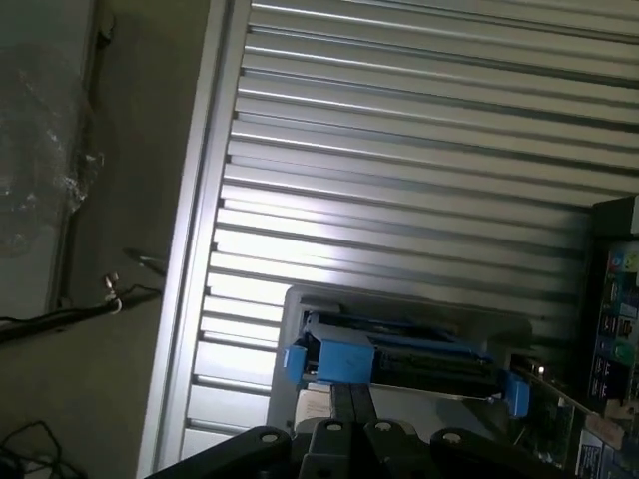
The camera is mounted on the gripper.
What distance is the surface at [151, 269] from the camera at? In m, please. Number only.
1.184
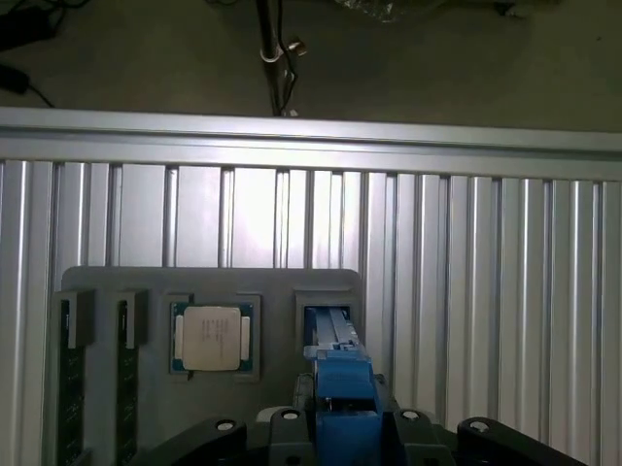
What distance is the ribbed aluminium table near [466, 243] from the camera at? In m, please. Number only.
0.282
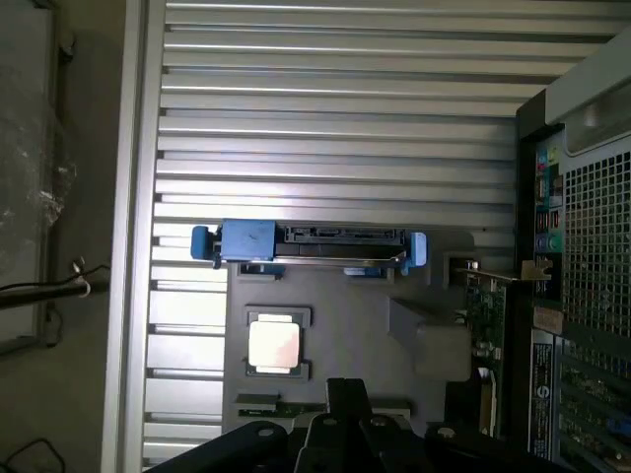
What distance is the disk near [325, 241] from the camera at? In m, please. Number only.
0.193
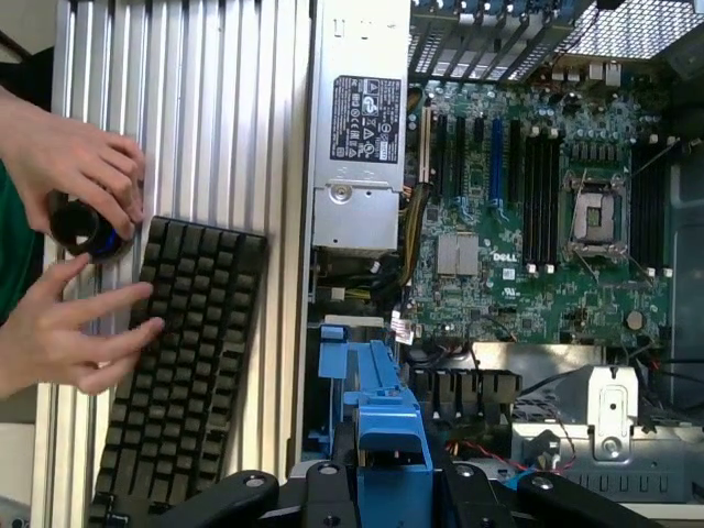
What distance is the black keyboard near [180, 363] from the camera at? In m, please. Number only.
0.446
